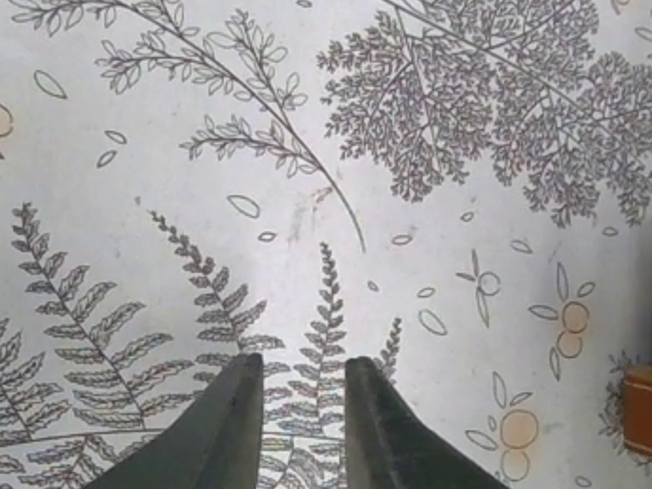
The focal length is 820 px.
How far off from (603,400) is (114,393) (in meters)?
0.142

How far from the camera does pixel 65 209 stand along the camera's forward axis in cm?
18.0

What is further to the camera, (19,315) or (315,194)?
(315,194)

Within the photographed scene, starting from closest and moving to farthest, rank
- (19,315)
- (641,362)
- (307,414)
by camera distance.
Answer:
1. (19,315)
2. (307,414)
3. (641,362)

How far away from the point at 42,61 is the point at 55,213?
0.110ft

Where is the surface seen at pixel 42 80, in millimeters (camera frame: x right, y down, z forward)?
(-62, -36, 179)

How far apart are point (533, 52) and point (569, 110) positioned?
0.066 feet

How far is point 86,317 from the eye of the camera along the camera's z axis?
0.180 metres

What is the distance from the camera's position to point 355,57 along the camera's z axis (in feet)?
0.692

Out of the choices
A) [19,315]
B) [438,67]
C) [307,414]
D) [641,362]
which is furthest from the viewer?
[641,362]

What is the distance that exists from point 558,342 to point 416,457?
148 mm

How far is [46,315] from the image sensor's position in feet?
0.580

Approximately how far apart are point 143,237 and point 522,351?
0.110 m

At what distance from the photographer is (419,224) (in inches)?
8.52

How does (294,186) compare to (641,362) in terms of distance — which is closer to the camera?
(294,186)

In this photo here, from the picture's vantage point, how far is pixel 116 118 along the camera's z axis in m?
0.185

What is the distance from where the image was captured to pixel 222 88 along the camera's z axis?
196mm

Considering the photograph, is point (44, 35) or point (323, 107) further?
point (323, 107)

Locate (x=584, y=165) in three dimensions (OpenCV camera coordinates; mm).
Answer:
(76, -23, 240)

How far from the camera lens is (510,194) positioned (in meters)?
0.229

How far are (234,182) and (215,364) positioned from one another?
0.043 metres

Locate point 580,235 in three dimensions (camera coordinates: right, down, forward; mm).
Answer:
(74, -2, 238)

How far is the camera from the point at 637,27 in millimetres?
251
